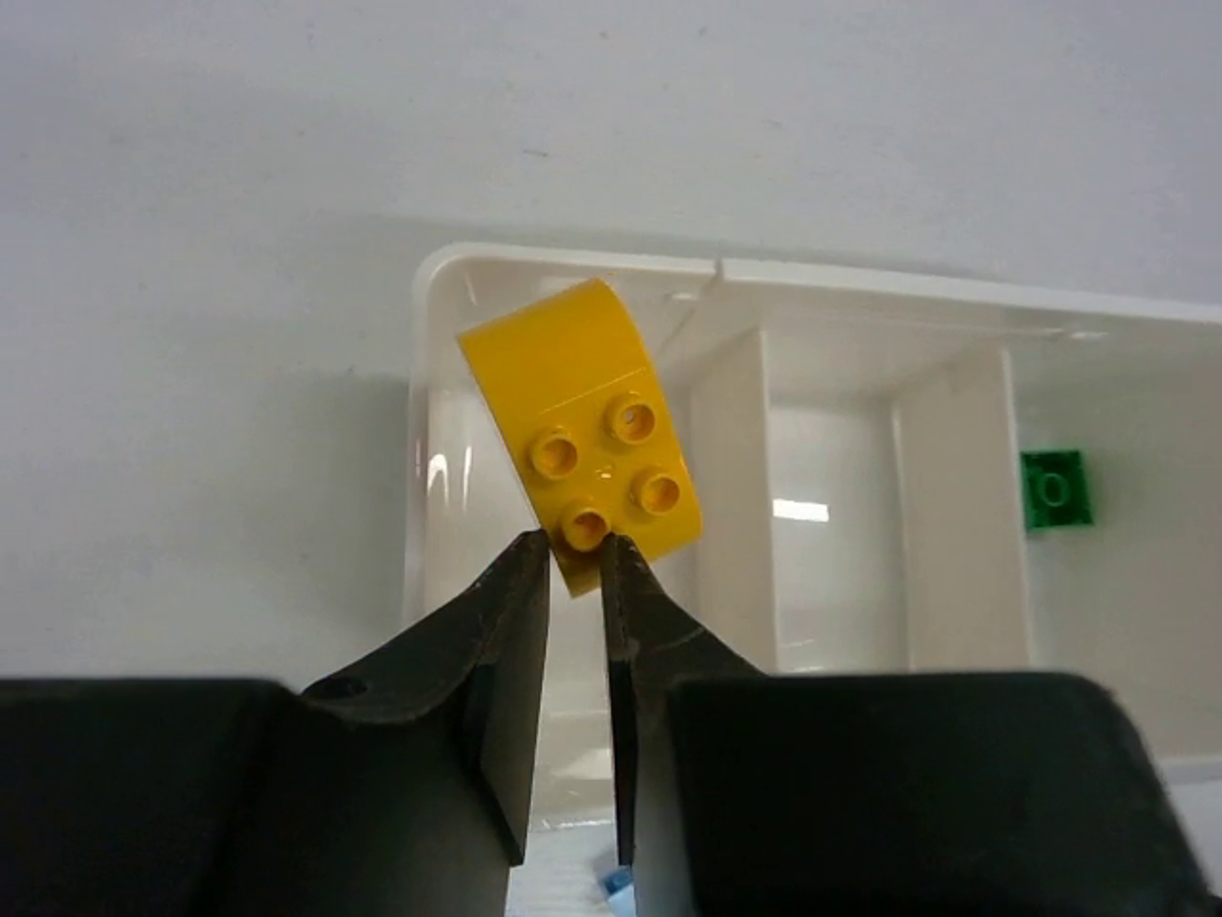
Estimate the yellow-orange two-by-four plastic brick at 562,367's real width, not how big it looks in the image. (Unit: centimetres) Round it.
3
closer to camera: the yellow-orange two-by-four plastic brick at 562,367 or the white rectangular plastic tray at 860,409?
yellow-orange two-by-four plastic brick
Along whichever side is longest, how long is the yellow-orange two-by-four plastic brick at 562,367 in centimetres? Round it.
6
